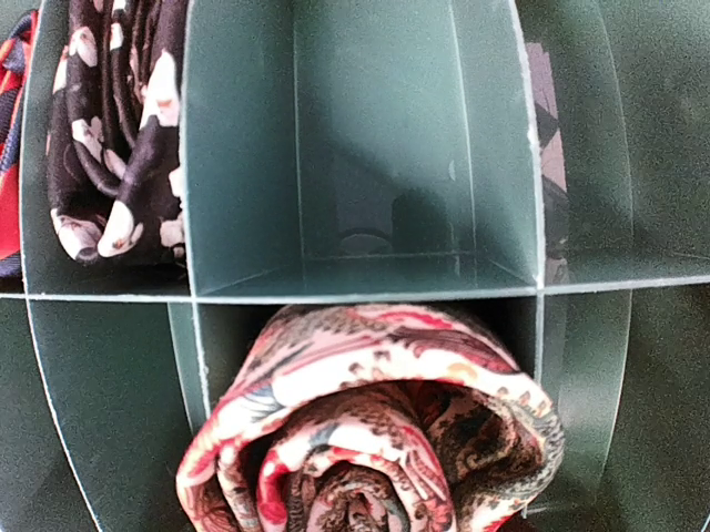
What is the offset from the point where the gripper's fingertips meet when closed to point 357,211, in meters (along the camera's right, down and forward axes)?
(-0.001, -0.070, 0.032)

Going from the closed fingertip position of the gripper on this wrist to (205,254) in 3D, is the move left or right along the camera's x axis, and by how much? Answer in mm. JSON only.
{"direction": "left", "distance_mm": 29}

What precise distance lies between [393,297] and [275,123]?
0.238 ft

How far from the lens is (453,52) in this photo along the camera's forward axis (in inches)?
4.46

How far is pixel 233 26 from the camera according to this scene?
0.074 m

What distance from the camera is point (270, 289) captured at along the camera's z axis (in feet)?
0.222

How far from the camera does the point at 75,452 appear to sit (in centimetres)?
8.0

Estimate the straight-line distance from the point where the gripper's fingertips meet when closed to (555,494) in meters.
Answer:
0.099

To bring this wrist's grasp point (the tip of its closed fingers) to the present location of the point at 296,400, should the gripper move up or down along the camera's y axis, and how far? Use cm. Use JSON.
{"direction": "up", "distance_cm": 3.4}

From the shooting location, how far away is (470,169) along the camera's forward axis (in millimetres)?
117

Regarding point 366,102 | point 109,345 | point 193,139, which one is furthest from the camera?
point 366,102

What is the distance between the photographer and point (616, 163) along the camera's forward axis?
108 millimetres

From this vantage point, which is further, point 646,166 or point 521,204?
point 646,166

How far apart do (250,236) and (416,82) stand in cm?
7.8

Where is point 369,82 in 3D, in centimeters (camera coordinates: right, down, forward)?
(0.4, -6.2, 12.0)

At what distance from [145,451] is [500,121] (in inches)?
5.84

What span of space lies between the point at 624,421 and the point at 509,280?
0.373ft

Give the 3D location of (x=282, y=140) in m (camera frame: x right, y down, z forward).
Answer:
(-0.023, -0.038, 0.110)

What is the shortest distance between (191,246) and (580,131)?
12.4cm

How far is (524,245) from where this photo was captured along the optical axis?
0.062 meters

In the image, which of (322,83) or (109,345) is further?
(322,83)

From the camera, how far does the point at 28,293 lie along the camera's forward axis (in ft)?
0.234

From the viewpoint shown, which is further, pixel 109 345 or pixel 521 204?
pixel 109 345

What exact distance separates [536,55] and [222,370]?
0.446 feet

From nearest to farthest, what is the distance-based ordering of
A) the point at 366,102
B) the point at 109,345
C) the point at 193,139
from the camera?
the point at 193,139 < the point at 109,345 < the point at 366,102

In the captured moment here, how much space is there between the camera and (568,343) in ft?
0.387

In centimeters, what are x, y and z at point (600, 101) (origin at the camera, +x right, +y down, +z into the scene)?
(8.7, -5.8, 10.7)
